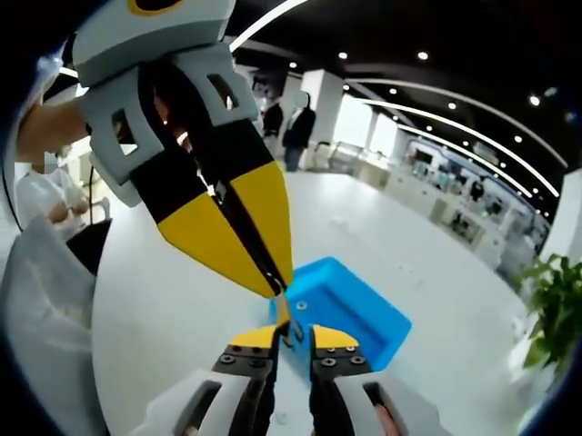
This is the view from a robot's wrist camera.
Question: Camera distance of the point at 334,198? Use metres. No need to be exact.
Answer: 0.71m

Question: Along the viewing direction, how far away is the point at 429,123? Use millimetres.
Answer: 3589mm

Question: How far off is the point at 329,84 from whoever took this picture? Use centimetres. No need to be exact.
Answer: 289cm

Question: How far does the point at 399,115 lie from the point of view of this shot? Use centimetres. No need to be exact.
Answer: 392cm

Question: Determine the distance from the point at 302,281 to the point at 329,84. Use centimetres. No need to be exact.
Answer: 397cm

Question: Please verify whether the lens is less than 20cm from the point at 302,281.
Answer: no

